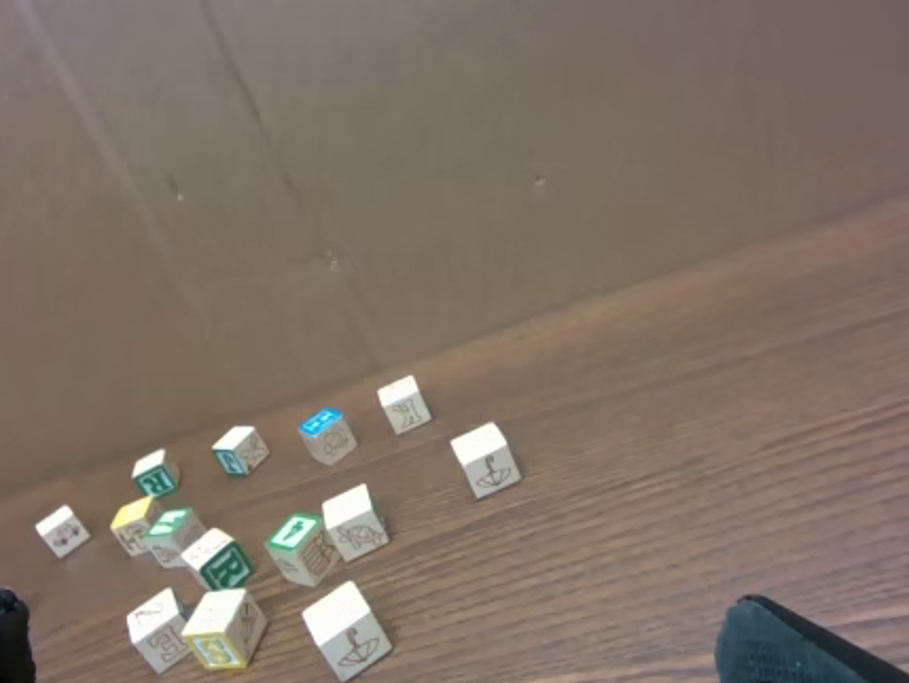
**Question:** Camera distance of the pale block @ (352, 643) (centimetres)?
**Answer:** 33.3

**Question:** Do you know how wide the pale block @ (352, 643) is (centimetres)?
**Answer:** 2.9

